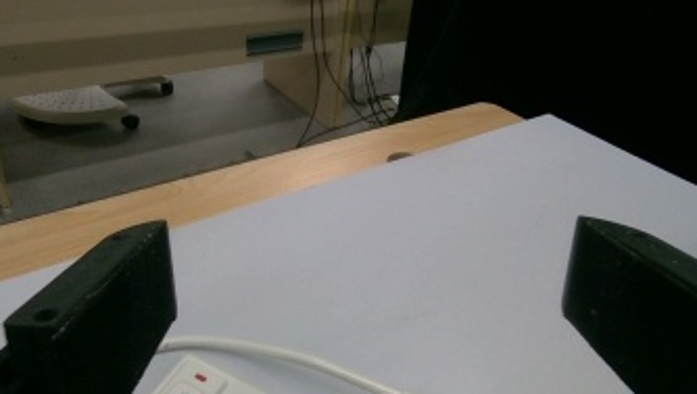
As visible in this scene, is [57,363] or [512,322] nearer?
[57,363]

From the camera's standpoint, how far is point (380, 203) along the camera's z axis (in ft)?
1.444

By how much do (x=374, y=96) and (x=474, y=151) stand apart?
1555 mm

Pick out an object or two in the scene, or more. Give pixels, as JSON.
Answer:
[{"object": "cable", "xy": [295, 361]}]

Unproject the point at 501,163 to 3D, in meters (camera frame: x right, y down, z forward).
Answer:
(0.174, -0.038, 0.530)

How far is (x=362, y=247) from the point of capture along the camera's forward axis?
38.5 cm

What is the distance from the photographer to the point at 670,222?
47.2 cm

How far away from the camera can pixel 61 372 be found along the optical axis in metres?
0.058

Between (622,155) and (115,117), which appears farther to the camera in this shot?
(115,117)

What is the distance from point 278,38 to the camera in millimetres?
1481

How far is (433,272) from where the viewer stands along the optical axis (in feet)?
1.218

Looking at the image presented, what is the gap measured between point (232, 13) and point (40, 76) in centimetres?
55.3

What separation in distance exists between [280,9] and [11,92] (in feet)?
2.605

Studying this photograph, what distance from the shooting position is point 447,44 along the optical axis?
1.396 m

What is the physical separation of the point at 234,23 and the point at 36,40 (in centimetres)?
53.3

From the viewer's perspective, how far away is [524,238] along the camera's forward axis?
42.1cm

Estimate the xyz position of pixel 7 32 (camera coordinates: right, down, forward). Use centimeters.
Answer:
(-82.3, -39.8, 104.8)

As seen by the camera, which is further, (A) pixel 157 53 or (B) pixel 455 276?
(A) pixel 157 53
